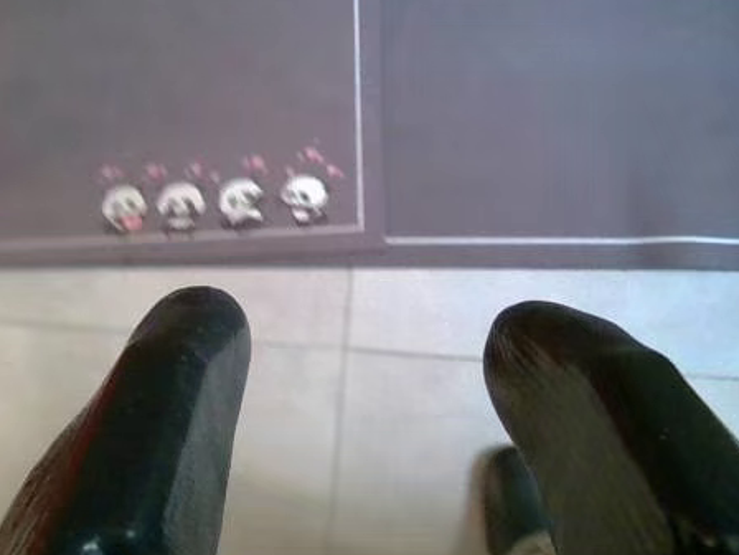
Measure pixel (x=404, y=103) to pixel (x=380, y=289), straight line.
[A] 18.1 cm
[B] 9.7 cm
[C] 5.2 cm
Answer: A
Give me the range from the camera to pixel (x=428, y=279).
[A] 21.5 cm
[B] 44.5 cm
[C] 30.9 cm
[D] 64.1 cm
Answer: D
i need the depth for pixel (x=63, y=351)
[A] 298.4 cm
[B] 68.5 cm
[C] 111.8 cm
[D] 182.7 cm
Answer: B
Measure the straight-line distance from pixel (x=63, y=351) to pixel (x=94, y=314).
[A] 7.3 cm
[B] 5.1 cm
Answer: B
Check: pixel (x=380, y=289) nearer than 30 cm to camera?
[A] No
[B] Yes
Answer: A
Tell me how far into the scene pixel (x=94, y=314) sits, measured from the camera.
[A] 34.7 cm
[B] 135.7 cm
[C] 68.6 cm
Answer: C
